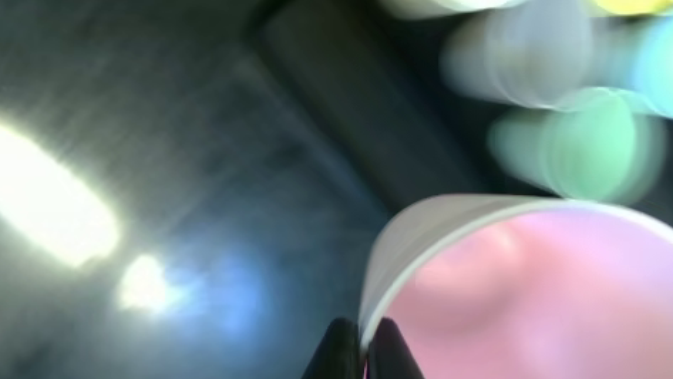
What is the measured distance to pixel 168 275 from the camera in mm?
326

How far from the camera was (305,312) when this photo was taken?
0.361 m

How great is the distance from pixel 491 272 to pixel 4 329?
312 millimetres

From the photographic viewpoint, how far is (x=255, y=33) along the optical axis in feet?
1.071

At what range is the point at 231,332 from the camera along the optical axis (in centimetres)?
34.5

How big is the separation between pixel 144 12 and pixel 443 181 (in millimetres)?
253

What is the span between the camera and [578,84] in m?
0.313

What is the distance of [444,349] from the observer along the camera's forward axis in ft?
0.515

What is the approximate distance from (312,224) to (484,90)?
0.523 feet

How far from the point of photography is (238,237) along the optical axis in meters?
0.338

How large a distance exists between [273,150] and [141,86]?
98 millimetres

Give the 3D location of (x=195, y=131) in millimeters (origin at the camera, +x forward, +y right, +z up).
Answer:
(323, -98, 40)

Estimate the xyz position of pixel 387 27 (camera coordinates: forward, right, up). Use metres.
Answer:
(0.353, 0.039, 0.122)

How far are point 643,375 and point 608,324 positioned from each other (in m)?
0.016

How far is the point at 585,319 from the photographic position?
0.456 feet

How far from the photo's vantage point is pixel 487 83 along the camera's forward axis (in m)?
0.312

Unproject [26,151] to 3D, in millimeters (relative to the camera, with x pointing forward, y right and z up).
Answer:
(292, -197, 24)

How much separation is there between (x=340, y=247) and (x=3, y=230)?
23.0cm
